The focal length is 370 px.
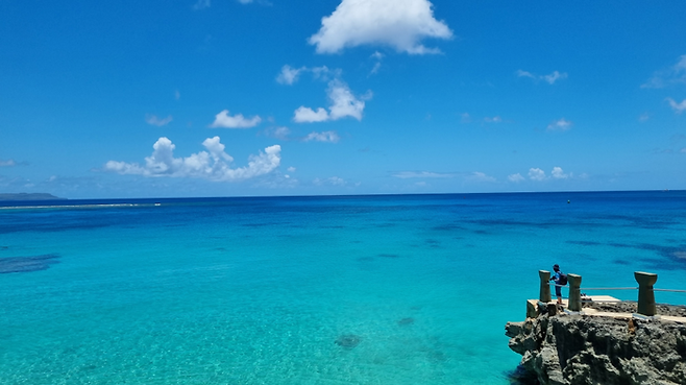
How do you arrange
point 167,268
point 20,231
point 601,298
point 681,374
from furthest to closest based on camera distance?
1. point 20,231
2. point 167,268
3. point 601,298
4. point 681,374

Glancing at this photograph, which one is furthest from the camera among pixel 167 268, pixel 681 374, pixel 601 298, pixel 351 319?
pixel 167 268

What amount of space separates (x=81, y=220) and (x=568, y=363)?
86.4m

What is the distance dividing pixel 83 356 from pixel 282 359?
23.0ft

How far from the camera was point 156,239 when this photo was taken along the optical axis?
42.8m

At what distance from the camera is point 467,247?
3509 cm

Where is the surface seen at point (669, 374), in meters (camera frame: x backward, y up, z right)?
(-7.24, -3.58, 6.45)

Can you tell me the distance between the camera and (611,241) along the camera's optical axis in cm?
3697

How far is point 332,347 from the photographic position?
44.3 ft

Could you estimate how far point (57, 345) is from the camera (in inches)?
541

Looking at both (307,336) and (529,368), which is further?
(307,336)

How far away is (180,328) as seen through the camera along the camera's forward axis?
614 inches

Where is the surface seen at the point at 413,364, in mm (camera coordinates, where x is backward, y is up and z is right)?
(-12188, -5718, 2339)

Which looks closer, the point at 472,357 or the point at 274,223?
the point at 472,357

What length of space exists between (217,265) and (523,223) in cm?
4734

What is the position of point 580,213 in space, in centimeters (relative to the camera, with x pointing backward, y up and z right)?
(-7769, -442, 5025)

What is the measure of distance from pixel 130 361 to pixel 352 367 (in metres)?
7.58

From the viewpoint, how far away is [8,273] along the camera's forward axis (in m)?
25.6

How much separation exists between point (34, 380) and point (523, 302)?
19808 mm

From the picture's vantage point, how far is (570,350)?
27.6ft

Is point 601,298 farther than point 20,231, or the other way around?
point 20,231

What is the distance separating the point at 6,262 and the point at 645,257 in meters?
51.1

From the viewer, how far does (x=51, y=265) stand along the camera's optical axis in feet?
92.7
